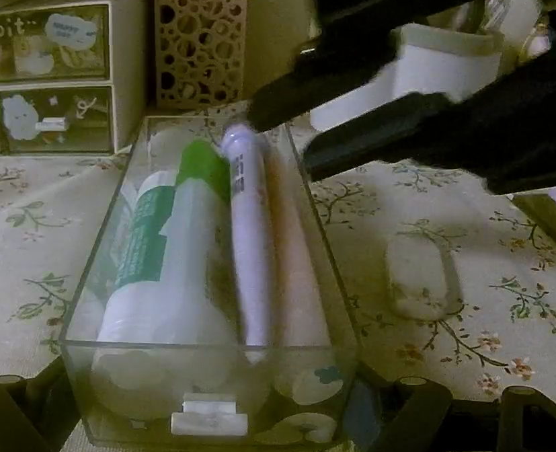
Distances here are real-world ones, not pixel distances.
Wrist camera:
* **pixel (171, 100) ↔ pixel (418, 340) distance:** 274 mm.
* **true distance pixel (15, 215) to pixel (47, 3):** 126 mm.
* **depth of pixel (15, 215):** 223 mm.
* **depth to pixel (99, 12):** 248 mm.
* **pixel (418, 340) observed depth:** 182 mm.
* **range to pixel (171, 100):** 376 mm.
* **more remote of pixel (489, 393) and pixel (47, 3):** Pixel (47, 3).
